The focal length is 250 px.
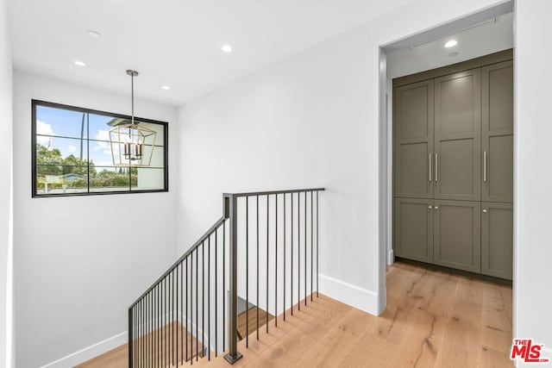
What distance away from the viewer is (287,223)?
270 cm

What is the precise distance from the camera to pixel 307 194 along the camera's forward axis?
8.35 feet

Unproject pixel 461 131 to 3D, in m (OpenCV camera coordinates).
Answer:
(2.02, -0.57, 2.75)

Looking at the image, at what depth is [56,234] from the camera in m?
3.42

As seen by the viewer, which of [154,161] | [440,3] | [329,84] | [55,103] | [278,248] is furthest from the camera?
[154,161]

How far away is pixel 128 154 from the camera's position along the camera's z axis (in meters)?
2.73

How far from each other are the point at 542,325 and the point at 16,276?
5038 millimetres

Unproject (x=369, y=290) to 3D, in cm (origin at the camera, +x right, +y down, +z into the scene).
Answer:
(76, 87, 205)

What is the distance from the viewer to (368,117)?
81.4 inches

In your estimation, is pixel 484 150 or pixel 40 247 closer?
pixel 484 150

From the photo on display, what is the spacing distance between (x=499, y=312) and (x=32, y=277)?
16.8 feet

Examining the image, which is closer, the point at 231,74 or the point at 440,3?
the point at 440,3

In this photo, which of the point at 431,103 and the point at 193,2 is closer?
the point at 193,2

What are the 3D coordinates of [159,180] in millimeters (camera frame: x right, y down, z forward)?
(-2097, -62, 4520)

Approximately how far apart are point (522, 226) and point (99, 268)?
480cm

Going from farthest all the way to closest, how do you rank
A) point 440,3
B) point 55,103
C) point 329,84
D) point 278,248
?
point 55,103
point 278,248
point 329,84
point 440,3

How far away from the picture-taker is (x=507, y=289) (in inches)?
96.3

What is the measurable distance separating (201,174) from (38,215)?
2128 millimetres

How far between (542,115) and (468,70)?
1.69 m

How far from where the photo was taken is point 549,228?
4.44ft

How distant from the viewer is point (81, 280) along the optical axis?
3.63 meters

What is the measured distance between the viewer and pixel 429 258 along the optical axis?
3.00 meters

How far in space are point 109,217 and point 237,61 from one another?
303cm
